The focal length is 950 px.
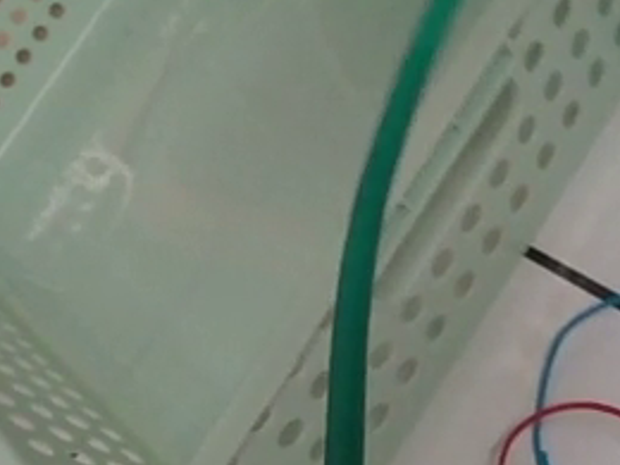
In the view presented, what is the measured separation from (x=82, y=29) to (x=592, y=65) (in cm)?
31.1

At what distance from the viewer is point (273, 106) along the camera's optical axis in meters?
0.39

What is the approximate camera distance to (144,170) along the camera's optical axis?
0.42 metres

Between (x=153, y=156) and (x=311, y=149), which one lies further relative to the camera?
(x=153, y=156)

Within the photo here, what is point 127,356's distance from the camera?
368 mm

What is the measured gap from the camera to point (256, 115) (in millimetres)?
391

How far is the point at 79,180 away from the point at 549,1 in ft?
0.86

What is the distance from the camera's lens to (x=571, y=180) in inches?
11.38

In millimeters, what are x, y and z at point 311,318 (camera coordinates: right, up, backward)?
(0, -20, -218)

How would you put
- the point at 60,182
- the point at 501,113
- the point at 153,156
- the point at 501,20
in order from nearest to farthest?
the point at 501,20, the point at 501,113, the point at 153,156, the point at 60,182

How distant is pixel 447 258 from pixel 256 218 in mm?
121

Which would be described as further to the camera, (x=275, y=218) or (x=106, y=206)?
(x=106, y=206)

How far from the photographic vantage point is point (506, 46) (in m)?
0.23

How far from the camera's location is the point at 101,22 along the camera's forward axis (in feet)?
1.64

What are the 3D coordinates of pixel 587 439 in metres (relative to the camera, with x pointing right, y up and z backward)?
(0.074, -0.055, -0.253)

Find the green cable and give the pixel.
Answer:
(368, 191)

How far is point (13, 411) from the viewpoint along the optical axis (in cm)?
28.7

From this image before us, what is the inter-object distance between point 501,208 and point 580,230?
3.1 centimetres
